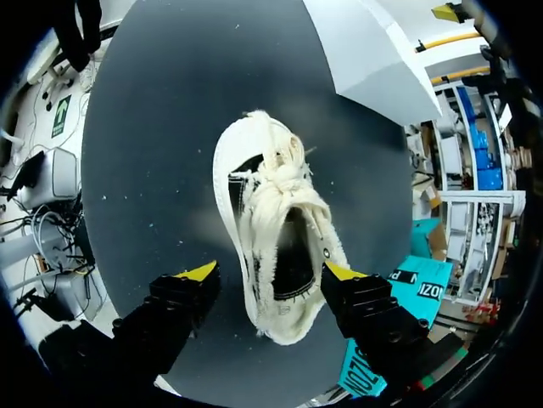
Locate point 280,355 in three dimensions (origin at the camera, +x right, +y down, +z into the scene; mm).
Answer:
(13, 263, 223)

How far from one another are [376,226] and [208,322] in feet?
1.088

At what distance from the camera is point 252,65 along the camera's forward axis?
0.628ft

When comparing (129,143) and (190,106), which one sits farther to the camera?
(190,106)

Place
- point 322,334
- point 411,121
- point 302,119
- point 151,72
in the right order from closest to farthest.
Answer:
point 151,72
point 302,119
point 322,334
point 411,121

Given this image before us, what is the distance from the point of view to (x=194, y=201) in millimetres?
171

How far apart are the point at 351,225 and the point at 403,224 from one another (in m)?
0.237

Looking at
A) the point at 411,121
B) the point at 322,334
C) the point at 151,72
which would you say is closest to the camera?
the point at 151,72

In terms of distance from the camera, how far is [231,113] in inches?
7.26

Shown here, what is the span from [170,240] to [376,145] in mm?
382

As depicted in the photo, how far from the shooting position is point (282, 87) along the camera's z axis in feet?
0.697

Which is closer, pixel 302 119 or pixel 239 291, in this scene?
pixel 239 291

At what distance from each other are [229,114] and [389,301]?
21.7 cm

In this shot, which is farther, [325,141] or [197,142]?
[325,141]

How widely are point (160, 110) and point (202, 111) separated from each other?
49 millimetres

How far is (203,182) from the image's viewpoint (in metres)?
0.175

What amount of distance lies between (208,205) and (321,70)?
288 mm

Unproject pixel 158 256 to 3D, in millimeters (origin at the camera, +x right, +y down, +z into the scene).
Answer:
(-120, 57, 154)

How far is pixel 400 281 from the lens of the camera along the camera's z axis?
0.316 m

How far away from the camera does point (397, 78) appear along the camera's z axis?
17.7 cm

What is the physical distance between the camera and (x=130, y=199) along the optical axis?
140mm

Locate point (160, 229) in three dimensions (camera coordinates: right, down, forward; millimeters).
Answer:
(-114, 28, 156)

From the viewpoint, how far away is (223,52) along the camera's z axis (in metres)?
0.172
